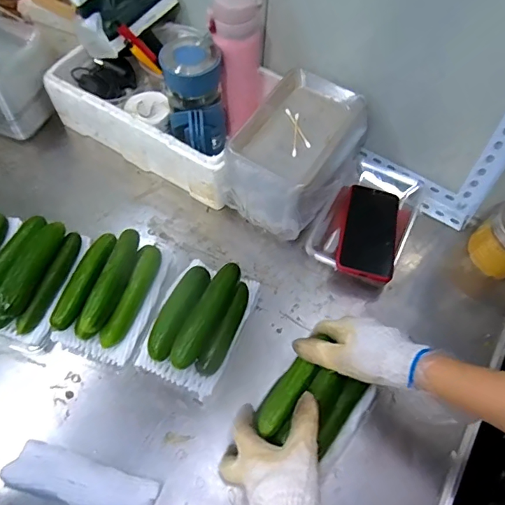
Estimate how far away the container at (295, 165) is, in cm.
64.6
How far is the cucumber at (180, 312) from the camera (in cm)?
56.3
